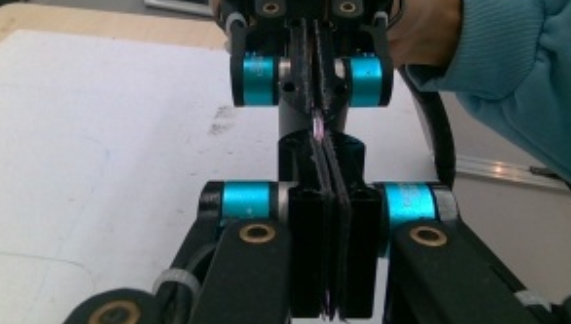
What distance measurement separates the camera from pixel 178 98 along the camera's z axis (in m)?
0.46

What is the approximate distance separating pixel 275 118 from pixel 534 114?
0.25m

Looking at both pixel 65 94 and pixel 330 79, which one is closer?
pixel 330 79

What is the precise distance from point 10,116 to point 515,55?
43.5 centimetres

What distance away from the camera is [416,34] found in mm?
244

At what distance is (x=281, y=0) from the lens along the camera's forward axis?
0.14 meters

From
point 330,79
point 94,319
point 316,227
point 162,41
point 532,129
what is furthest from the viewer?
point 162,41

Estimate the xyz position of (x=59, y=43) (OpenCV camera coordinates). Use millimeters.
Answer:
(-281, -147, 512)

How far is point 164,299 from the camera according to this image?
65 millimetres

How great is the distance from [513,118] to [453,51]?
0.06 m

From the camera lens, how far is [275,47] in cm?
14.2

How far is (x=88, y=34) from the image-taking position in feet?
1.86

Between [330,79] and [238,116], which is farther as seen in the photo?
[238,116]

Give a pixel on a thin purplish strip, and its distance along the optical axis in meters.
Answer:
(318, 127), 0.109 meters

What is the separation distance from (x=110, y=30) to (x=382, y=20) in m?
0.53

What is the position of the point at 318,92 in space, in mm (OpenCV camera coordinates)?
(10, -20, 124)

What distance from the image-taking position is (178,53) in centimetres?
52.4

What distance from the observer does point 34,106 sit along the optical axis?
42.0cm
